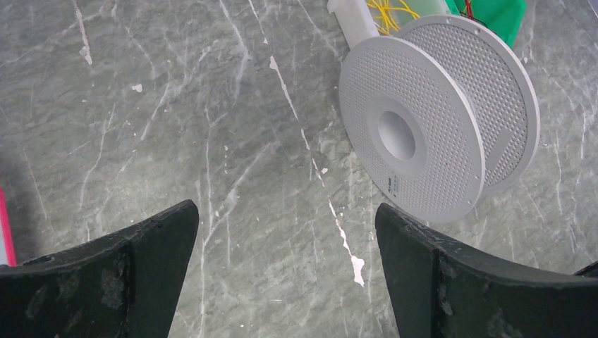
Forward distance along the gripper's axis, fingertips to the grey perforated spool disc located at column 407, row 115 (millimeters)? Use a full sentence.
For the fingertips to be even with the grey perforated spool disc located at column 407, row 115, the arm must advance 136 millimeters.
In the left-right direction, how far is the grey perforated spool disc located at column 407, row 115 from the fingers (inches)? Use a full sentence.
Measured sideways from the fingers, the position of the grey perforated spool disc located at column 407, row 115 is 4.2 inches right.
